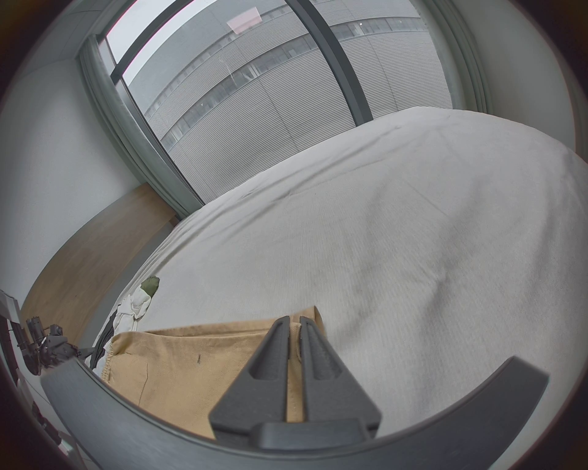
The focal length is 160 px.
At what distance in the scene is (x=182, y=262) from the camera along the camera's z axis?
39.9 cm

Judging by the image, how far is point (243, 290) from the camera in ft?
0.638

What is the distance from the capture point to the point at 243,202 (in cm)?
52.0

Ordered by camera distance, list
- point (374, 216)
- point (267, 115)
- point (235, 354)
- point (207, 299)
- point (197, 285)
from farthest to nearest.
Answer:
1. point (267, 115)
2. point (197, 285)
3. point (207, 299)
4. point (374, 216)
5. point (235, 354)

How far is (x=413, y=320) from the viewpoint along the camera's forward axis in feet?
0.274

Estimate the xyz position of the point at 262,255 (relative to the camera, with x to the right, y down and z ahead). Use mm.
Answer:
(-46, 29, 234)

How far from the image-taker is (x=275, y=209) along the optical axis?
338mm

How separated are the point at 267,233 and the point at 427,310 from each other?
0.243 metres

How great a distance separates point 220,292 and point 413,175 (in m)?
0.339

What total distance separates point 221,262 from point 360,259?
0.798ft

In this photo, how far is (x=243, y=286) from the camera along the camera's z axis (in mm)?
200

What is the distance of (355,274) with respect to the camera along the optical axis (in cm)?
13.6

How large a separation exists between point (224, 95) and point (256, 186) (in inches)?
32.75

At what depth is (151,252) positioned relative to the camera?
941 millimetres

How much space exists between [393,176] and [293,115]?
3.205 ft

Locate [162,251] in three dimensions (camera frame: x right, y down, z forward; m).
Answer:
(-0.705, 0.081, 0.709)

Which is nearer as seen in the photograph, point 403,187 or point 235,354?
point 235,354

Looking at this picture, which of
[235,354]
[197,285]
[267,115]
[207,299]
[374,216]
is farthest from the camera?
[267,115]

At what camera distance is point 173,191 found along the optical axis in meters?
1.055

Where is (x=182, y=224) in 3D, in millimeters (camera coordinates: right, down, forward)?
(-838, -91, 1049)

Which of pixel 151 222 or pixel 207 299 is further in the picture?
pixel 151 222

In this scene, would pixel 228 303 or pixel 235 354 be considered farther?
pixel 228 303

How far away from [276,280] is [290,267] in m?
0.022
